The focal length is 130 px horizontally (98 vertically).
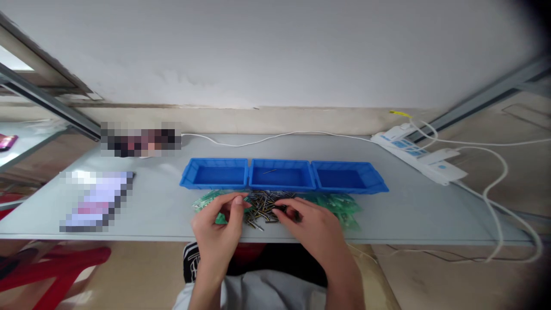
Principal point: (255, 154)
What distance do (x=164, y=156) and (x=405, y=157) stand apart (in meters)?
0.716

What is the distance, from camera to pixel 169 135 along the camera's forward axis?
41.2cm

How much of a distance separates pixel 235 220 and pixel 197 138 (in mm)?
346

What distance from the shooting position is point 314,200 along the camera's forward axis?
29.8 cm

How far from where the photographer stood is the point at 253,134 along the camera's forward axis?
1.573 ft

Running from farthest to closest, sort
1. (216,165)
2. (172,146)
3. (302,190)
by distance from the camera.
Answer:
(172,146), (216,165), (302,190)

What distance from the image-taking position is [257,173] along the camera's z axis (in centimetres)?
36.5

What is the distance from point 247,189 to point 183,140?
287mm

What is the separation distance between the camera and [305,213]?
22.3 centimetres

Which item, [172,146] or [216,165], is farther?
[172,146]

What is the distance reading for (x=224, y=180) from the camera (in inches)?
14.43

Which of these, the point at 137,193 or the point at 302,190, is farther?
the point at 137,193

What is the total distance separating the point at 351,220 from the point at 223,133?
0.464 meters

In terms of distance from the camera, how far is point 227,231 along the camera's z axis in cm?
19.1

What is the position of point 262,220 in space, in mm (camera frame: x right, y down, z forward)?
(15, 185, 284)

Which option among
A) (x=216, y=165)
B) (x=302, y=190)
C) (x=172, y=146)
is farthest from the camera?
(x=172, y=146)

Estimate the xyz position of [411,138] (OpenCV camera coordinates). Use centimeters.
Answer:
(56.4, -7.7, 48.7)

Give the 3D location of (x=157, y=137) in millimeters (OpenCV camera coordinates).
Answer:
(-286, -68, 393)

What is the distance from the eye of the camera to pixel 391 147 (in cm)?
42.6

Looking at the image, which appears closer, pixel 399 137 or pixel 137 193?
pixel 137 193

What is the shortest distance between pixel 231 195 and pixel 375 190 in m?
0.321

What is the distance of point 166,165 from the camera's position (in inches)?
15.74

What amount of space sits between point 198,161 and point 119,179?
0.722ft
